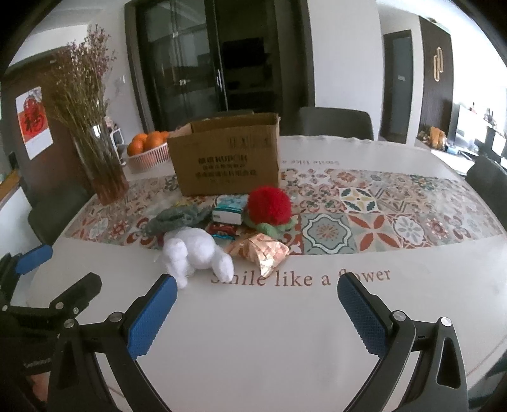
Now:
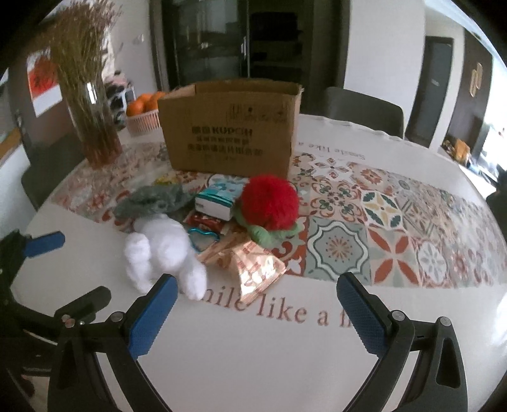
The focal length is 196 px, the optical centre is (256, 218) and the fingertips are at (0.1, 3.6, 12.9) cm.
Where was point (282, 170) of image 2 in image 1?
[274, 184]
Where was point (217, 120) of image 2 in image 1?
[219, 151]
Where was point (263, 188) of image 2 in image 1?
[263, 196]
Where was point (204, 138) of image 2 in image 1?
[209, 167]
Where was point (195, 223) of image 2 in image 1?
[214, 231]
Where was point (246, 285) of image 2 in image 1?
[263, 263]
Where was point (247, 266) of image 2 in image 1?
[262, 249]
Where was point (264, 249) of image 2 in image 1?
[272, 238]
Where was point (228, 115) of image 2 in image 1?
[227, 146]
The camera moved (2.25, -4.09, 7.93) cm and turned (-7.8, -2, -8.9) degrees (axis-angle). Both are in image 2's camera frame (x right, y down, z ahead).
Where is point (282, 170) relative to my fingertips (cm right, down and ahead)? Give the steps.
In image 1: (274, 184)
Lens distortion: small
Corrected for the turn = (274, 184) rotated by (7.8, 2, 8.9) degrees = (289, 159)
Shift in y = 159 − 170 = -11 px
Pixels from centre = 159 − 218 = -59 px
Depth = (focal length × move down − pixels from centre × move ahead) ÷ shift = (196 × (-4.09) − (-59) × 7.93) ÷ (-11) = (-801.64 − (-467.87)) ÷ (-11) = -333.77 ÷ (-11) = 30.3 cm
Right of the camera ≈ 4.2 cm
Down from the camera ≈ -7.5 cm
From the fingertips = (right, down, depth) − fingertips = (4.2, -7.5, 30.3) − (0.1, 3.6, 12.9) = (4.1, -11.1, 17.4) cm
Would the fingertips close on that exact spot? no
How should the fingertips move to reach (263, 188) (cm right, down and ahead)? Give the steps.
In image 1: (263, 196)
Lens distortion: small
Corrected for the turn = (263, 196) rotated by (7.8, 2, 8.9) degrees = (276, 170)
Shift in y = 170 − 188 = -18 px
Pixels from centre = 170 − 218 = -48 px
Depth = (focal length × move down − pixels from centre × move ahead) ÷ shift = (196 × (-4.09) − (-48) × 7.93) ÷ (-18) = (-801.64 − (-380.64)) ÷ (-18) = -421 ÷ (-18) = 23.4 cm
Right of the camera = (x − centre x) × depth ÷ focal length = (263 − 256) × 23.4 ÷ 196 = 0.8 cm
Down from the camera = (y − centre y) × depth ÷ focal length = (188 − 218) × 23.4 ÷ 196 = -3.6 cm
From the fingertips = (right, down, depth) − fingertips = (0.8, -3.6, 23.4) − (0.1, 3.6, 12.9) = (0.7, -7.2, 10.5) cm
Would the fingertips close on that exact spot? no
